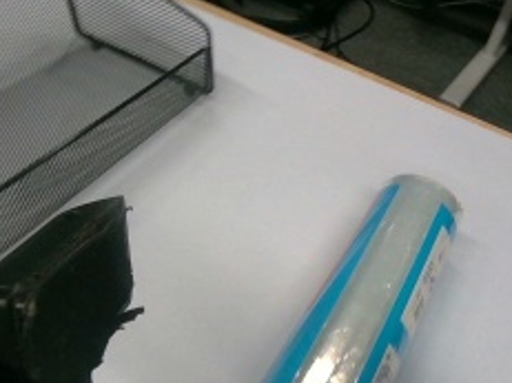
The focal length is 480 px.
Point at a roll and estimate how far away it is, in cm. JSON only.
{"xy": [357, 335], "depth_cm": 24.0}
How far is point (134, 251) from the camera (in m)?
0.331
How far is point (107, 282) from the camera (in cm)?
8.0
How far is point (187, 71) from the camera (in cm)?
38.6
